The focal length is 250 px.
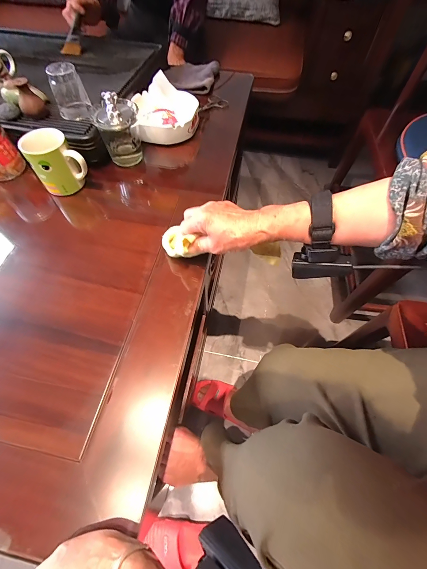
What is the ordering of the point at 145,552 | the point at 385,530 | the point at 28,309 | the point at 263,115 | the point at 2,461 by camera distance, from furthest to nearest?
the point at 263,115, the point at 28,309, the point at 2,461, the point at 145,552, the point at 385,530

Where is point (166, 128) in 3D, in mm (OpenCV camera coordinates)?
(-100, -335, 539)

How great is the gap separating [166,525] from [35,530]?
0.500m

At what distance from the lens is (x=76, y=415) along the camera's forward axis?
0.309 metres

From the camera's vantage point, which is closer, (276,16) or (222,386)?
(222,386)

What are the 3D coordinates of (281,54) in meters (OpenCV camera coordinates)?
(0.353, -1.188, 1.298)

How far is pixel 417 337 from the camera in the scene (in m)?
0.444

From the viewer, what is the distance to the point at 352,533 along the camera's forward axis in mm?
156

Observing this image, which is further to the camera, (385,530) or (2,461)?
(2,461)

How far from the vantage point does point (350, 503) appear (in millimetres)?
165

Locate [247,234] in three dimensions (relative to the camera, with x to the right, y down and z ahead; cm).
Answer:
(4.3, -6.2, 31.3)

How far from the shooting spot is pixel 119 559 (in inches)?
8.58

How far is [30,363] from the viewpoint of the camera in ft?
1.116

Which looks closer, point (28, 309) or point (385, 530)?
point (385, 530)

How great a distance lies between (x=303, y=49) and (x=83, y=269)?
5.137ft

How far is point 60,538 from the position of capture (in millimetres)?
251

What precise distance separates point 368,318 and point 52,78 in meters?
1.102

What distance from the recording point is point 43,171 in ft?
1.453

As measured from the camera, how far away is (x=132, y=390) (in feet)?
1.059

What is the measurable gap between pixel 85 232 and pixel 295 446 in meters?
0.451

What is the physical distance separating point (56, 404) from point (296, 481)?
0.291m

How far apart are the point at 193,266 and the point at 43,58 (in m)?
0.775

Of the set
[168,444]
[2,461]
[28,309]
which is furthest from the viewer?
[168,444]
